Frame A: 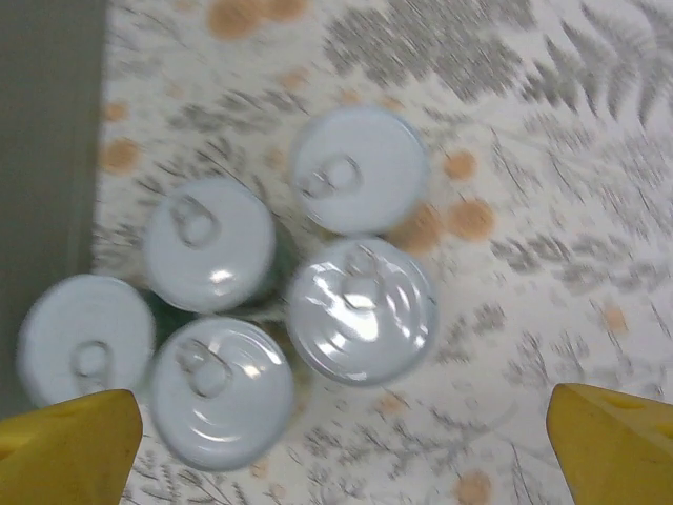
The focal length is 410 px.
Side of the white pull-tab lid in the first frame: left.
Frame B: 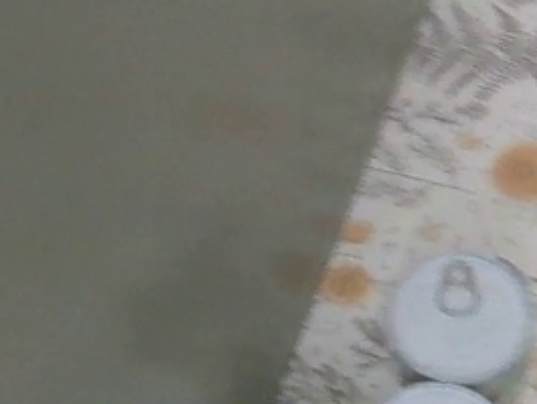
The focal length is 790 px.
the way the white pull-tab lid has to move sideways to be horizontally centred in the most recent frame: left.
